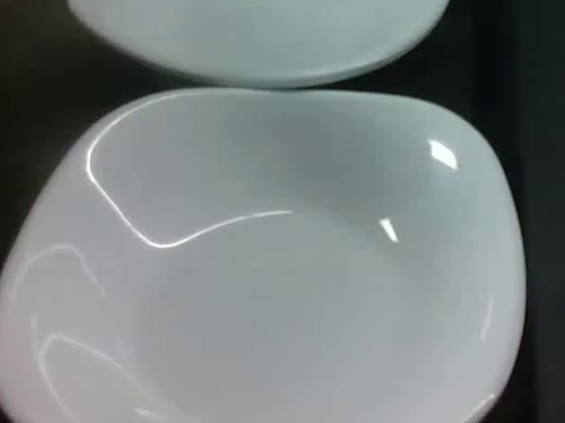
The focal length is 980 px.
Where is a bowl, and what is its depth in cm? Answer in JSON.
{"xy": [264, 279], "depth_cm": 26.7}
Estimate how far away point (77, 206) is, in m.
0.263
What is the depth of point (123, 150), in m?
0.277
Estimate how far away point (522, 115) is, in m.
0.291
